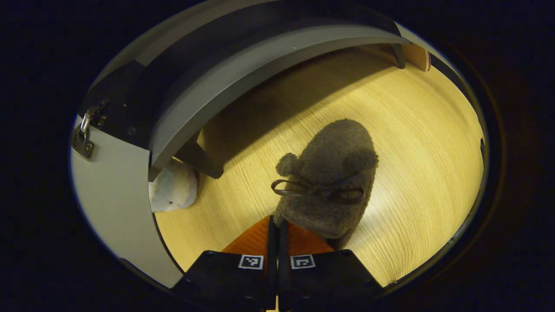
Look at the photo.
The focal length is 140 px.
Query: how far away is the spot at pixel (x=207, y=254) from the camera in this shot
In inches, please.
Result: 1.9 in.
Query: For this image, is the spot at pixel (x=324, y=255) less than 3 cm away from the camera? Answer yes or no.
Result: No.
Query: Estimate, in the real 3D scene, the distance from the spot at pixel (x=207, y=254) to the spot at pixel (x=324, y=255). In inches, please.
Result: 2.4 in.
